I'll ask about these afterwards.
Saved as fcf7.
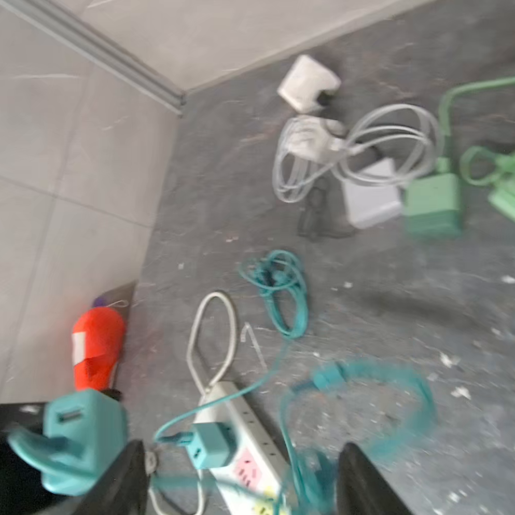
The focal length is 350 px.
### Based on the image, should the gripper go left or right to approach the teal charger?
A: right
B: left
B

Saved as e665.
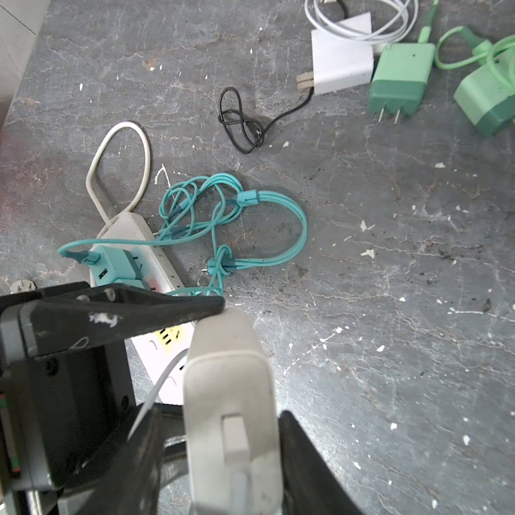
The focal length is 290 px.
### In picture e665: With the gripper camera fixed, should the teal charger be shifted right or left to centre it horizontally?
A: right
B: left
A

